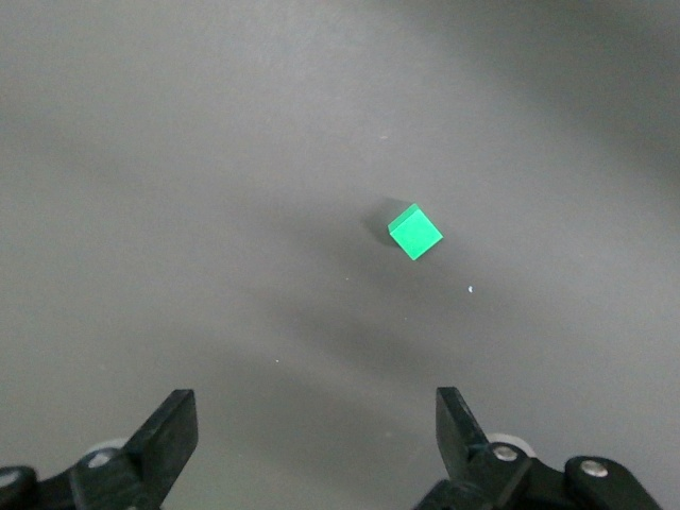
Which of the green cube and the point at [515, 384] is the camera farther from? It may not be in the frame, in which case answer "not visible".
the point at [515, 384]
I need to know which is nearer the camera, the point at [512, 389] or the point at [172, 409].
the point at [172, 409]
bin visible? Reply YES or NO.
NO
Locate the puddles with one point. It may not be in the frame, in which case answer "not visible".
not visible
